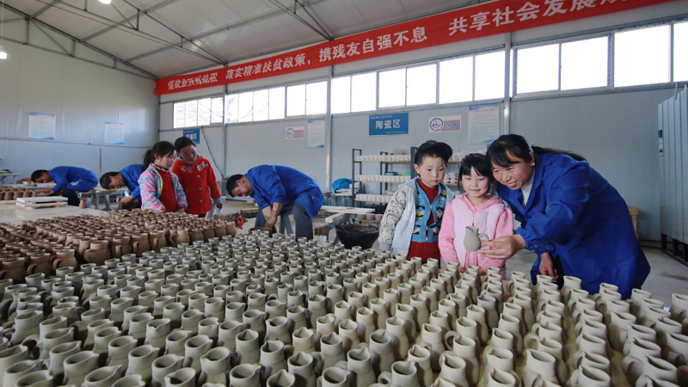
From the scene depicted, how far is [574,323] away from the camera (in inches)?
34.3

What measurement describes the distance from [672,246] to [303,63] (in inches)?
279

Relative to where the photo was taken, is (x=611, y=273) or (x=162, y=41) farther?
(x=162, y=41)

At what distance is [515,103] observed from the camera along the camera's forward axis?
5.34m

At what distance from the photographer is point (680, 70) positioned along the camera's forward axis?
4285 millimetres

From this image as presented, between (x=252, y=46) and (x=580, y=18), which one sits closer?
(x=580, y=18)

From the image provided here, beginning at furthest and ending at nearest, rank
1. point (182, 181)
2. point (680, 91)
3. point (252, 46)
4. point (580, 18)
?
1. point (252, 46)
2. point (580, 18)
3. point (680, 91)
4. point (182, 181)

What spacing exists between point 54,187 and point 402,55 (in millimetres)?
6223

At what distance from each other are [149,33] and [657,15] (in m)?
9.84

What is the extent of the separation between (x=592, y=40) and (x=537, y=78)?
81cm

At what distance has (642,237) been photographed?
4645 mm

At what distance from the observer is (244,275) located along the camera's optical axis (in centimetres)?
105

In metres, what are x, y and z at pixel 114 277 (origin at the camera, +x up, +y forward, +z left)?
(-0.27, 1.02, 0.72)

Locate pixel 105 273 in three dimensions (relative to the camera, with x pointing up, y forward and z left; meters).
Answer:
(-0.27, 1.09, 0.81)

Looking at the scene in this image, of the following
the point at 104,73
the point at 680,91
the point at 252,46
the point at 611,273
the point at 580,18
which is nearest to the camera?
the point at 611,273

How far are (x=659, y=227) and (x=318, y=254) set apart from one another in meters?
5.58

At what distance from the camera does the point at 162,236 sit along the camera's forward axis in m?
1.54

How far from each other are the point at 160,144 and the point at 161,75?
9629 mm

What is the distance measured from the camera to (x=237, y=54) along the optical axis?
8461mm

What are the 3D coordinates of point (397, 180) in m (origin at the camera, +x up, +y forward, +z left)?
(0.23, 5.56, -0.93)

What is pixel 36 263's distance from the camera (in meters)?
1.14

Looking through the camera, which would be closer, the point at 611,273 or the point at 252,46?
the point at 611,273

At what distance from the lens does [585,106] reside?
4855 millimetres
